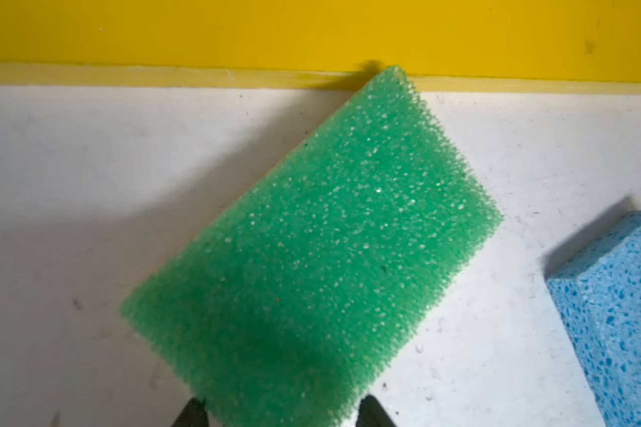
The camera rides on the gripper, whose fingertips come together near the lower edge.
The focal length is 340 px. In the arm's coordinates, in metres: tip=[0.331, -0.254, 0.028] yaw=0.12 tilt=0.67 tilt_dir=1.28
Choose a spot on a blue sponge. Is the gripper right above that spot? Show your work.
Blue sponge: at (626, 292)
Going straight down, the gripper lands at: (278, 413)
Offset right in the image ≈ 0.164 m
Offset up in the image ≈ 0.027 m
Image right, in the arm's axes = (cos(yaw), sin(yaw)) = (cos(0.12), sin(0.12)) = (0.993, 0.120)
Image up, in the arm's axes = (-sin(yaw), cos(yaw)) = (-0.120, 0.993)
Move = offset right × image right + offset up × image up = 0.164 × (0.993, 0.120) + 0.027 × (-0.120, 0.993) = (0.160, 0.046) m
Target = tip + move = (0.331, -0.254) + (0.160, 0.046) = (0.491, -0.208) m
Distance to move = √(0.160² + 0.046²) = 0.166 m
Lined up (within 0.02 m)? 0.166 ≥ 0.02, so no
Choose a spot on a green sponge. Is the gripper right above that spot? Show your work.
Green sponge: at (278, 315)
Going straight down, the gripper lands at: (278, 413)
Offset right in the image ≈ -0.001 m
Offset up in the image ≈ 0.025 m
Image right, in the arm's axes = (cos(yaw), sin(yaw)) = (cos(0.12), sin(0.12)) = (0.993, 0.120)
Image up, in the arm's axes = (-sin(yaw), cos(yaw)) = (-0.120, 0.993)
Move = offset right × image right + offset up × image up = -0.001 × (0.993, 0.120) + 0.025 × (-0.120, 0.993) = (-0.004, 0.025) m
Target = tip + move = (0.331, -0.254) + (-0.004, 0.025) = (0.327, -0.229) m
Distance to move = √((-0.004)² + 0.025²) = 0.025 m
Lined up (within 0.02 m)? 0.025 ≥ 0.02, so no
